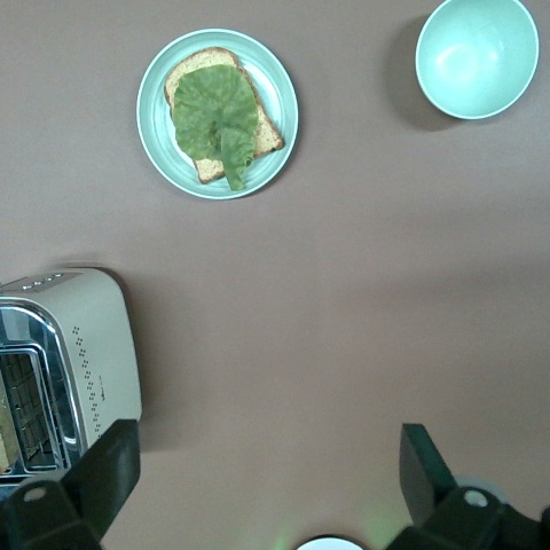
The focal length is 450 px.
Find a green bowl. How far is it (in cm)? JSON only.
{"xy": [476, 57], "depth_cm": 52.8}
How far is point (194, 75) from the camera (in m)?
0.526
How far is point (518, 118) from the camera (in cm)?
55.2
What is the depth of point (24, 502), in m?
0.102
